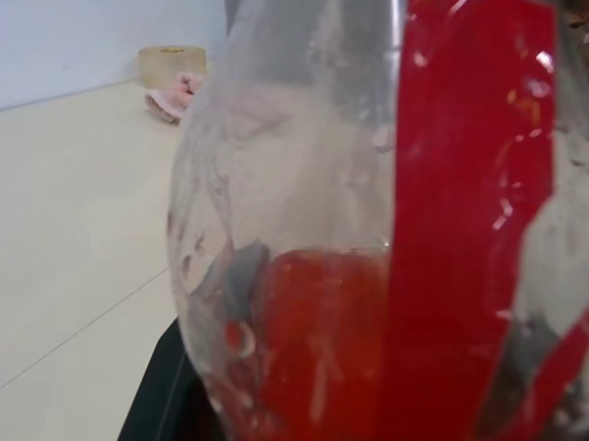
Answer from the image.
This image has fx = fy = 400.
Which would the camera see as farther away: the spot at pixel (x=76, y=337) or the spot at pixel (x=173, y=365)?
The spot at pixel (x=76, y=337).
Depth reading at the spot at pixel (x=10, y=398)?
0.187 meters.
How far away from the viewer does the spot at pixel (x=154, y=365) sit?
0.069 meters.
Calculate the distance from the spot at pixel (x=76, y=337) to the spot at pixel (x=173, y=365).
0.184 meters.
